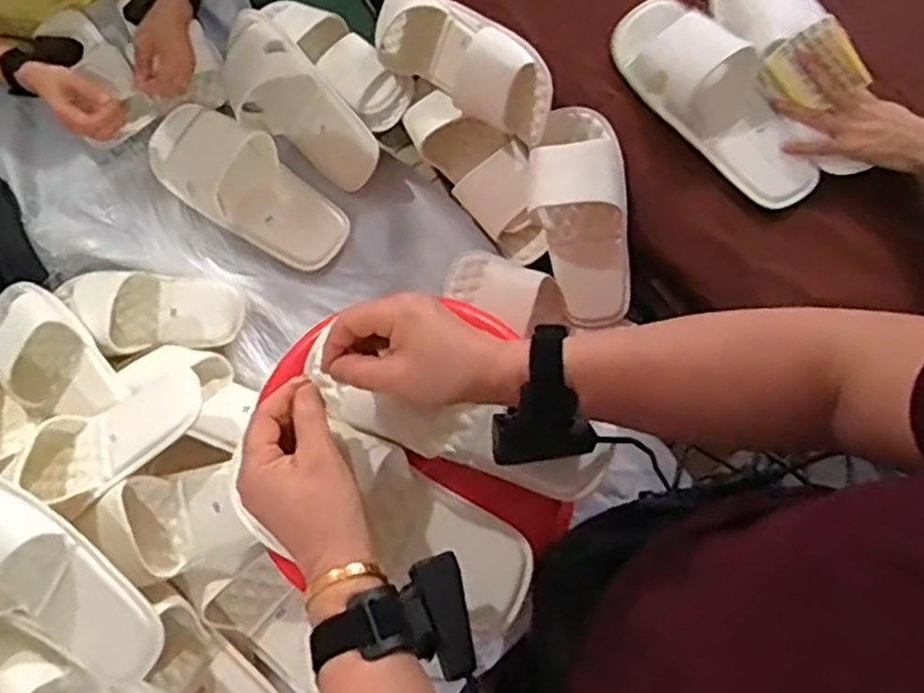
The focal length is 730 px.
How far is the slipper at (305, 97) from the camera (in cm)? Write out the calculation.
Edge pixels: (229, 37), (370, 179)
Physical size across the line of sight ≈ 24.9 cm
Size in pixels = √((370 − 229)² + (179 − 37)²) = 200 px
Depth = focal length × physical size ÷ size in pixels = 730 × 24.9 ÷ 200 = 90.9 cm
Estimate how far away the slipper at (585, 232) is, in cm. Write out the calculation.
Edge pixels: (574, 106), (584, 328)
Physical size across the line of sight ≈ 24.5 cm
Size in pixels = √((584 − 574)² + (328 − 106)²) = 222 px
Depth = focal length × physical size ÷ size in pixels = 730 × 24.5 ÷ 222 = 80.6 cm
